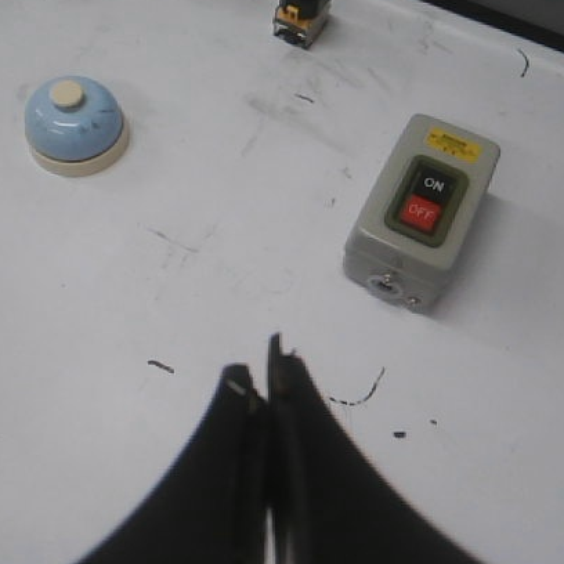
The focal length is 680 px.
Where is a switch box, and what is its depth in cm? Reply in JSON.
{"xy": [405, 241], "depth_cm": 35.4}
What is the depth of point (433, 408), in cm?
36.1
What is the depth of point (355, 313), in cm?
38.7
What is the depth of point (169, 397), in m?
0.358
